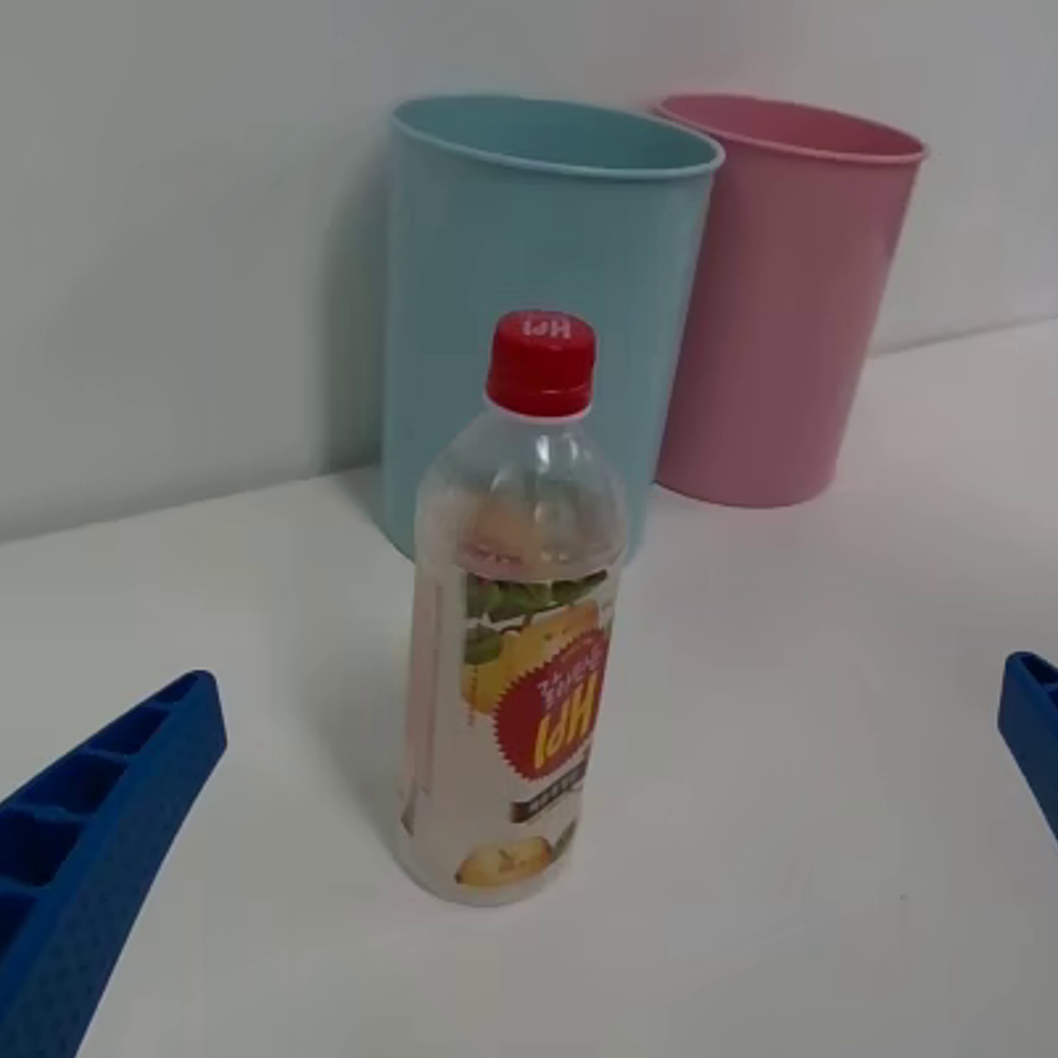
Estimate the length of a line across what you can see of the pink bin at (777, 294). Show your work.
Physical size ≈ 26.7 cm
Opposite edges: (790, 101), (790, 505)
Apparent size = 505 - 101 = 404 px
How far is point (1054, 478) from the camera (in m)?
0.731
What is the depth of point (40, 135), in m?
0.456
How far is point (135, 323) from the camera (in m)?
0.514
